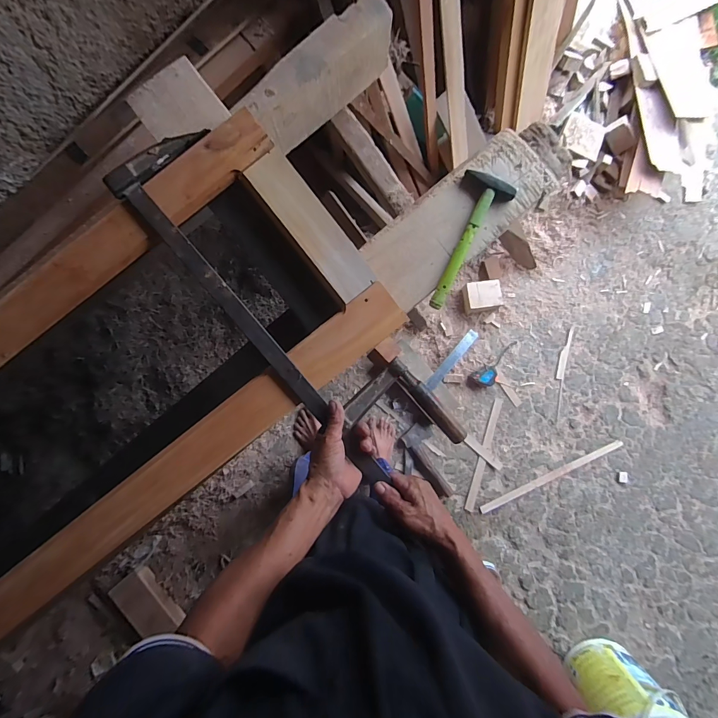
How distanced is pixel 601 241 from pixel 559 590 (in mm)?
1255

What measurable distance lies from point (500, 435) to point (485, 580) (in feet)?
3.03

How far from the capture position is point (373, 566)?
0.35m

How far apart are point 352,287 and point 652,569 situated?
1.55 meters

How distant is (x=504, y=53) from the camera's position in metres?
0.97

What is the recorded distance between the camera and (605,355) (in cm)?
131.4

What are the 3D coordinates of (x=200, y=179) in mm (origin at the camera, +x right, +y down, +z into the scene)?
(-235, -266, 547)

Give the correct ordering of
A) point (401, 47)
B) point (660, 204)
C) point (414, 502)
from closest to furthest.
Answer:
point (414, 502) < point (401, 47) < point (660, 204)

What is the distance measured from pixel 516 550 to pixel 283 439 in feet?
3.02

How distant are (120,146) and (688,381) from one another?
1.80 meters

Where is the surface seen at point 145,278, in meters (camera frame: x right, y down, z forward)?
(-0.594, -0.222, 1.022)

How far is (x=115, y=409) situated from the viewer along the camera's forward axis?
3.532ft

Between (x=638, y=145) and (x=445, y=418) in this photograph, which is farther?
(x=638, y=145)

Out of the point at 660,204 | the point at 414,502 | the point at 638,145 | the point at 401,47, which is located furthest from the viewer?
the point at 660,204

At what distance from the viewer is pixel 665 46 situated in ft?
4.20

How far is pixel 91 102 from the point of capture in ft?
2.40

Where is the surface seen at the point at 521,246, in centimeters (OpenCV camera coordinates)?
(54.5, -37.3, 123.3)

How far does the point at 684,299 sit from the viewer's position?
1320 millimetres

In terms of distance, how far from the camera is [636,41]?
1.27 m

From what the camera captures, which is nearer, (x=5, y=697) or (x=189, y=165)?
(x=189, y=165)

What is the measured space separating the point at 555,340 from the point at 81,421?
1.56 metres

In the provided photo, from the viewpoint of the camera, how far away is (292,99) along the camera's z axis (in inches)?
25.08
